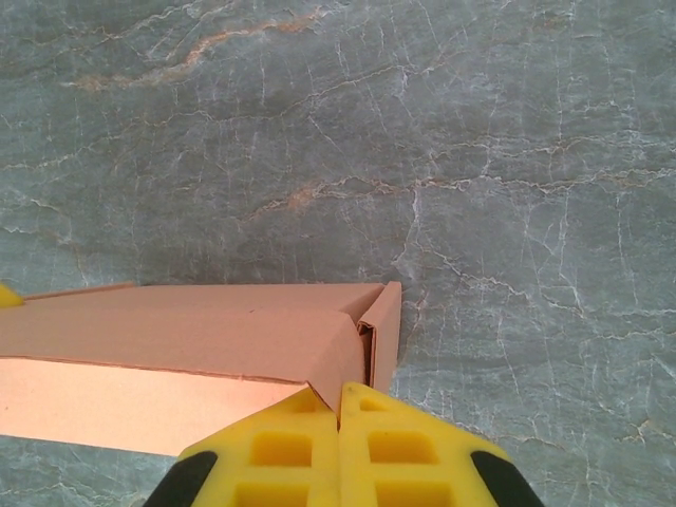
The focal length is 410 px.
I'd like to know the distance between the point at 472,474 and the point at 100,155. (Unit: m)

0.278 m

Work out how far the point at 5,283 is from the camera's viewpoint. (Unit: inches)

10.6 in

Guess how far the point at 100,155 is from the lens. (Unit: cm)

25.8 cm

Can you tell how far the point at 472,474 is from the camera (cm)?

5.8 cm

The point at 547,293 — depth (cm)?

19.3 cm

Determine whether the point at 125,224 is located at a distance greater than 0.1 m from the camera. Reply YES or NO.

YES

